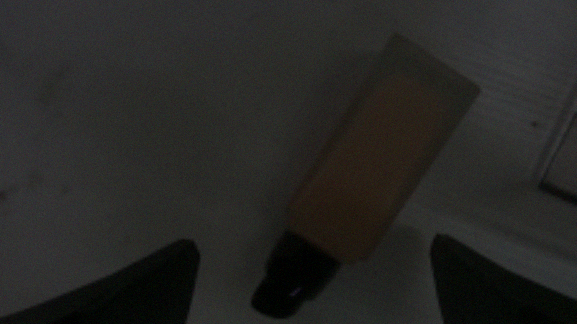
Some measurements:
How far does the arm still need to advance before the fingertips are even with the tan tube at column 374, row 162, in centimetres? approximately 0.8 centimetres
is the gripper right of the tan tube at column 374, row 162 nope
